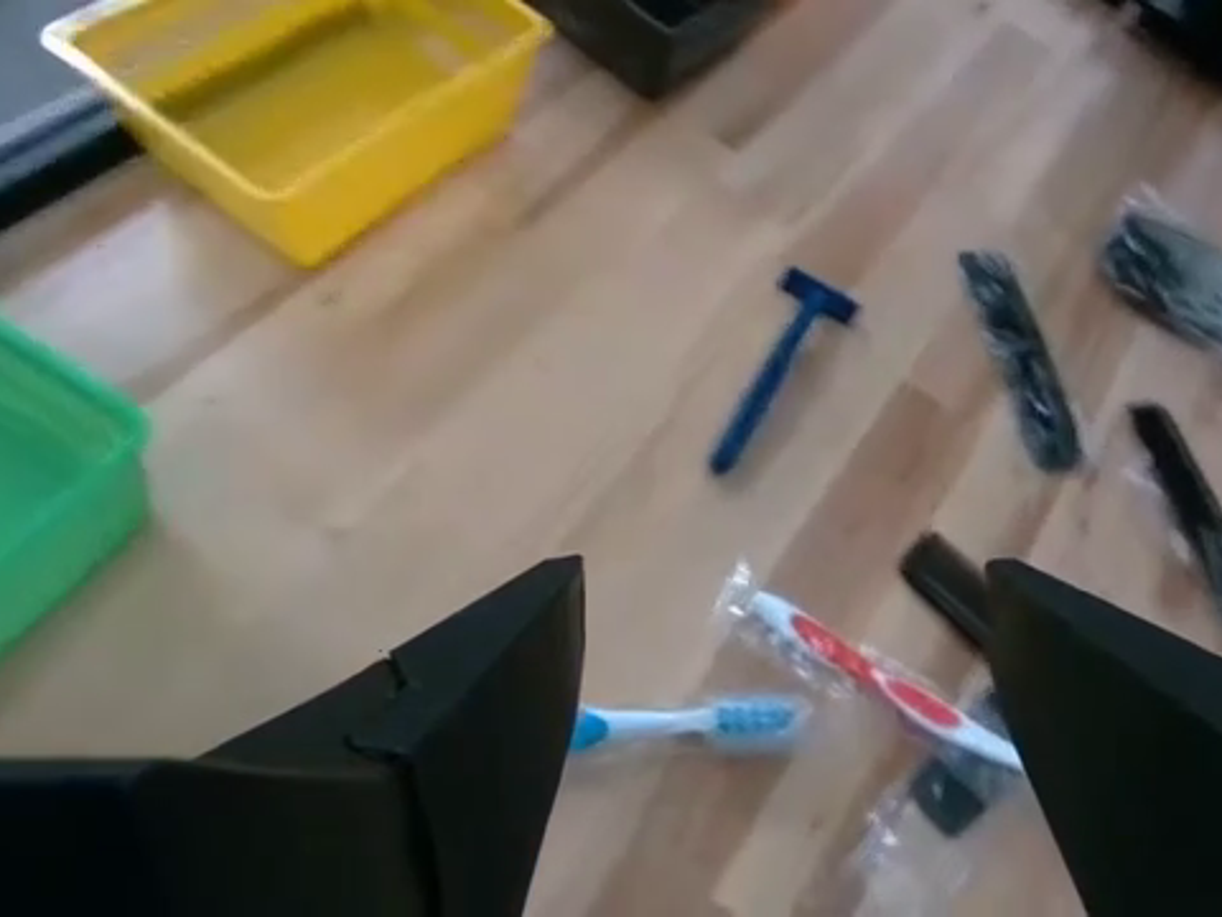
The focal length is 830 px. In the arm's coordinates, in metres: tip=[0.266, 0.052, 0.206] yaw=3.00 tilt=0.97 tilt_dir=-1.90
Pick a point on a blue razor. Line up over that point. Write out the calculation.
Blue razor: pixel (770, 383)
Going straight down, the gripper lands at: (583, 853)
Error right in the image ≈ 0.060 m
Error up in the image ≈ 0.185 m
Image right, in the arm's axes = (cos(yaw), sin(yaw)) = (cos(3.00), sin(3.00)) = (-0.990, 0.141)
Image up, in the arm's axes = (-sin(yaw), cos(yaw)) = (-0.141, -0.990)
Move = error right × image right + error up × image up = 0.060 × (-0.990, 0.141) + 0.185 × (-0.141, -0.990) = (-0.085, -0.175) m
Target = tip + move = (0.266, 0.052) + (-0.085, -0.175) = (0.181, -0.123) m
Length of the move = √((-0.085)² + (-0.175)²) = 0.195 m
Lined up before moving (within 0.02 m)? 0.195 ≥ 0.02, so no
